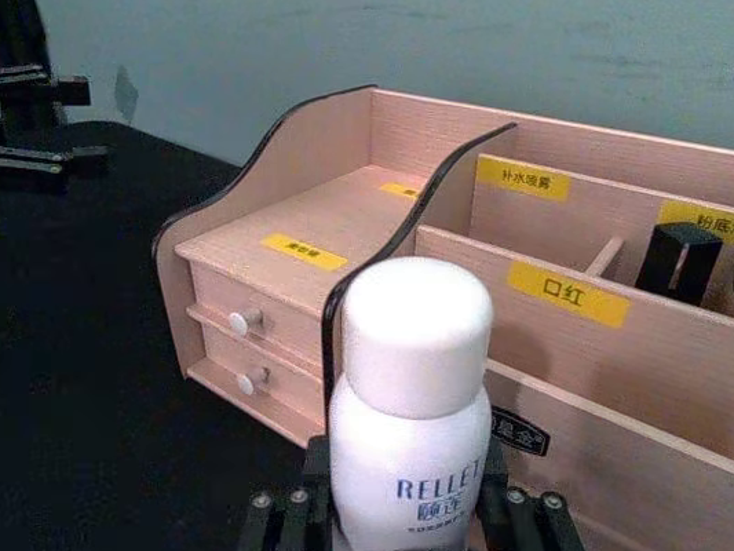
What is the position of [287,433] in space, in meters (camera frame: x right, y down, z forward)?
(-0.040, 0.080, 0.274)

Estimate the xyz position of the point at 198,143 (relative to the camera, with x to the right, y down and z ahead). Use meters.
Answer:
(-0.212, -0.166, 0.692)

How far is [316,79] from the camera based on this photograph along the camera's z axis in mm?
520

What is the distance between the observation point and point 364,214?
32.1cm

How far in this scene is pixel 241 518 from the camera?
239mm

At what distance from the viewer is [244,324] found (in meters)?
0.259

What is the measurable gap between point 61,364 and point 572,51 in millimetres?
384

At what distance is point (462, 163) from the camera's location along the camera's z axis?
0.275m

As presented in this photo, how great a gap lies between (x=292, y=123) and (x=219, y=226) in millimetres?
77

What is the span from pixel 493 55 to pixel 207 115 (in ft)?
1.265

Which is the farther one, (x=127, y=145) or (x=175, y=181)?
(x=127, y=145)

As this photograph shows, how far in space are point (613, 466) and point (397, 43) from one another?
37.6 cm

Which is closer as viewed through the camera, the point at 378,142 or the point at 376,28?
the point at 378,142

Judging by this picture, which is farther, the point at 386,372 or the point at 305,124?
the point at 305,124

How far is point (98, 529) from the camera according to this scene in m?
0.234

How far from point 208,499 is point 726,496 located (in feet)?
0.670

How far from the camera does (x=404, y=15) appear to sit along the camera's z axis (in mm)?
433

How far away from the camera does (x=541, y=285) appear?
227 millimetres

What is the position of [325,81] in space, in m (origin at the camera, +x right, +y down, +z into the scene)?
(-0.039, -0.182, 0.514)

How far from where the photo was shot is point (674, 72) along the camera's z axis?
32.7 cm

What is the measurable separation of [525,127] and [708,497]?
0.223 metres

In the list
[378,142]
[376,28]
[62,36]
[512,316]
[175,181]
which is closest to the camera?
[512,316]

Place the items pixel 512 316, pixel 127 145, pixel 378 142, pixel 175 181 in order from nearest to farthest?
pixel 512 316, pixel 378 142, pixel 175 181, pixel 127 145
